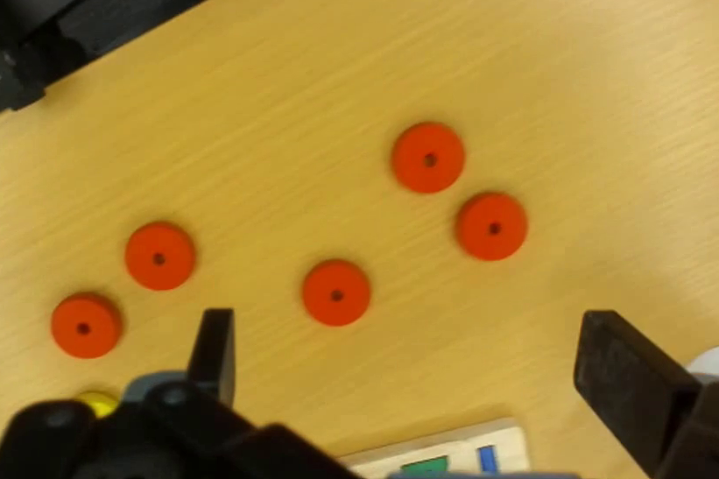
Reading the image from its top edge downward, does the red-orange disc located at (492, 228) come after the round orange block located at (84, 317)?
no
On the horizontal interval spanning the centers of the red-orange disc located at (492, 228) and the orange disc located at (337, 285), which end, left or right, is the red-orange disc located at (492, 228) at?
right
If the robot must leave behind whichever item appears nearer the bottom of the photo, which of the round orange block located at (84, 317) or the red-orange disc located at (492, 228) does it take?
the red-orange disc
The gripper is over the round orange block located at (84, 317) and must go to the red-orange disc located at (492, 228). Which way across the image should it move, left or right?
right
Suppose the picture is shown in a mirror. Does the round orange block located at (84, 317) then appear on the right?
yes
